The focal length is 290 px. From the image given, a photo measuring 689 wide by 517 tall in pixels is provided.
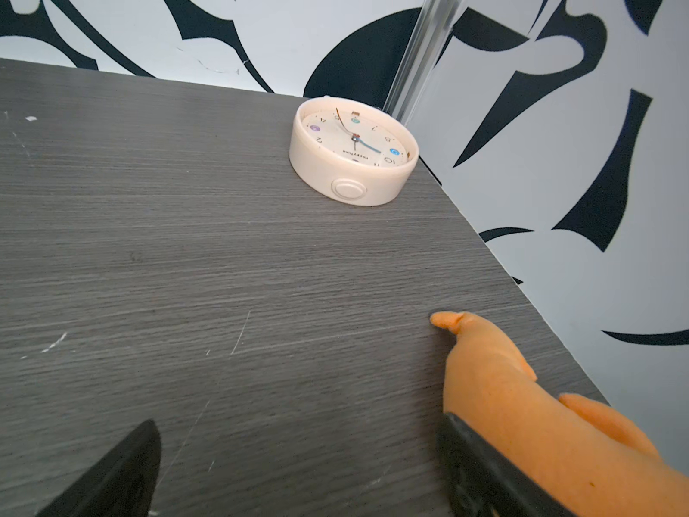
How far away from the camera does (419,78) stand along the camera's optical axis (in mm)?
436

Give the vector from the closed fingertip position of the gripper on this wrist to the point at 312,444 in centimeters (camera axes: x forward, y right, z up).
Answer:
(4.8, -0.5, -3.5)

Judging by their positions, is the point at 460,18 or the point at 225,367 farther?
the point at 460,18

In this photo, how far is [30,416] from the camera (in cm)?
10.9

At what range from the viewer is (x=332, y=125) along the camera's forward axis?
293 millimetres

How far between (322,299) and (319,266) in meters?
0.03

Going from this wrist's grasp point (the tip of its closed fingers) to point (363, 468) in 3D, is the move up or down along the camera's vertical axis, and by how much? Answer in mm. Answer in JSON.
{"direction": "down", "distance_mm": 44}

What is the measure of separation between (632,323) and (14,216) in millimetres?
467

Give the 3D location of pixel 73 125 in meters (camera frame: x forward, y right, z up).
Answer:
(0.234, -0.247, 0.113)

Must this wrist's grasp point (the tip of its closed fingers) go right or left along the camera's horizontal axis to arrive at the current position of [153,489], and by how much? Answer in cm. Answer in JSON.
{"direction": "left", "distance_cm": 4.7}

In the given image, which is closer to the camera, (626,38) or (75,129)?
(75,129)

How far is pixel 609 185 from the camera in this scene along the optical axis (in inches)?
10.82

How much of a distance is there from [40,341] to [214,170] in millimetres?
172

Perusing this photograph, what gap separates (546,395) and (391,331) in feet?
0.28

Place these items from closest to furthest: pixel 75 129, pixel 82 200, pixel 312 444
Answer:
1. pixel 312 444
2. pixel 82 200
3. pixel 75 129

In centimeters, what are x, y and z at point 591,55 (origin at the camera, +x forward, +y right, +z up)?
(27.7, 20.7, 16.1)

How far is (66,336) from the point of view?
0.432 ft

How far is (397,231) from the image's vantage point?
279 millimetres

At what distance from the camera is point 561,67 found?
0.975 feet

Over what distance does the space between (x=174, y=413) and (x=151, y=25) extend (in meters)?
0.39

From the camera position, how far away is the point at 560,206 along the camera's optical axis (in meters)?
0.31

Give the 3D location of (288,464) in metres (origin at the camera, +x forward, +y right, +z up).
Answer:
(0.133, -0.027, -0.090)

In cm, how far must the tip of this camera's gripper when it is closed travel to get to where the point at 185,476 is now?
7.1

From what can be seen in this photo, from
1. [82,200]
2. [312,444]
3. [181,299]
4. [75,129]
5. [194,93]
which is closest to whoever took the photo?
[312,444]

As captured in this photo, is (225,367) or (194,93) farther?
(194,93)

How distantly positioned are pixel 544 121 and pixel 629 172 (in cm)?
8.5

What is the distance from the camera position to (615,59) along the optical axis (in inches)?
10.39
